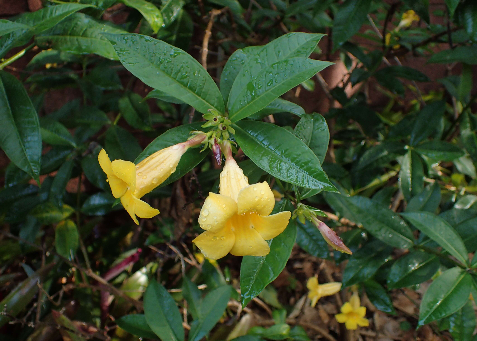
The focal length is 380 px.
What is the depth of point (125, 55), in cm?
22.5
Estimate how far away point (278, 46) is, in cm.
24.8
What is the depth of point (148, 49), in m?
0.230
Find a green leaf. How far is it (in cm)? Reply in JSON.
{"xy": [168, 70], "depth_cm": 23.3}
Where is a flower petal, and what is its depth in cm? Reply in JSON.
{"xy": [111, 177], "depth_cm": 22.0}
